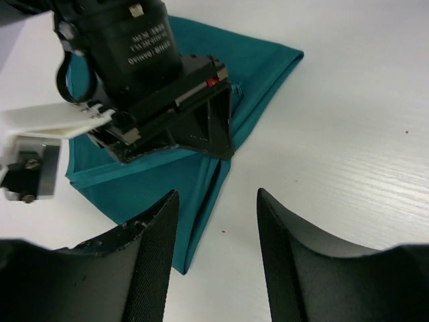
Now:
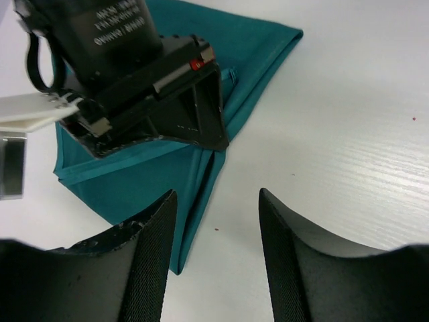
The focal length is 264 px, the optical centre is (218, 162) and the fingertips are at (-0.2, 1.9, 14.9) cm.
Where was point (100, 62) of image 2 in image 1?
[131, 79]
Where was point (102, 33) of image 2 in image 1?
[135, 54]
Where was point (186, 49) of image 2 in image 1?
[205, 69]
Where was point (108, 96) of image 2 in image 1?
[139, 109]
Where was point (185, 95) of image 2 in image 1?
[199, 109]
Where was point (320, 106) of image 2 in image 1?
[320, 119]
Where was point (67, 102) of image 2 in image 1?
[99, 112]
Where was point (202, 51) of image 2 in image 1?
[218, 70]
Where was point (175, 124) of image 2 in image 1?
[188, 134]
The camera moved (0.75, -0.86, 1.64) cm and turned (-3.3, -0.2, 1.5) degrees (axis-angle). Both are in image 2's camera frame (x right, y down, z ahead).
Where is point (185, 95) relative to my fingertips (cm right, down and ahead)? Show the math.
Match in image 1: (199, 109)
Lens distortion: small
Corrected for the turn = (199, 109) rotated by (3.3, 0.2, -1.5) degrees = (198, 94)
Parallax in x = 198 - 185 = 13 px
Pixels from centre = 198 - 218 = -20 px
Depth = (focal length * move right - pixels from centre * move ahead) / parallax = (264 * 0.75 - (-20) * 1.64) / 13 = (198 - (-32.8)) / 13 = 230.8 / 13 = 17.8 cm
Right of the camera = (x - centre x) * depth / focal length = (185 - 218) * 17.8 / 264 = -2.2 cm
Down from the camera = (y - centre y) * depth / focal length = (95 - 162) * 17.8 / 264 = -4.5 cm
Offset = (right, down, depth) - fingertips = (-2.2, -4.5, 17.8) - (-0.2, 1.9, 14.9) = (-2.0, -6.4, 2.9) cm
Is that point where the fingertips would close? no
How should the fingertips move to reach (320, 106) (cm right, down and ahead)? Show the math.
Match in image 1: (320, 119)
Lens distortion: small
Corrected for the turn = (320, 119) rotated by (3.3, 0.2, -1.5) degrees = (321, 100)
Parallax in y = 100 - 106 = -6 px, too small to triangulate
Estimated depth: about 22.2 cm
Right of the camera = (x - centre x) * depth / focal length = (320 - 218) * 22.2 / 264 = 8.6 cm
Down from the camera = (y - centre y) * depth / focal length = (106 - 162) * 22.2 / 264 = -4.7 cm
Offset = (right, down, depth) - fingertips = (8.6, -4.7, 22.2) - (-0.2, 1.9, 14.9) = (8.8, -6.6, 7.3) cm
Is that point where the fingertips would close? no
